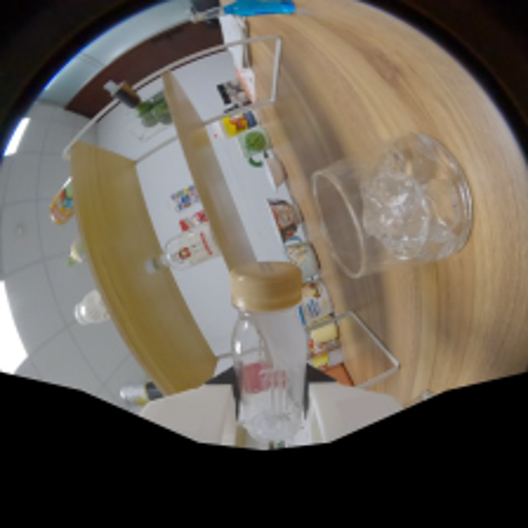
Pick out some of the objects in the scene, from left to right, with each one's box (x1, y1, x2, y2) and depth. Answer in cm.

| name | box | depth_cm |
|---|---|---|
| yellow food package | [222, 116, 248, 137] | 53.6 |
| yellow food package | [311, 316, 339, 344] | 63.4 |

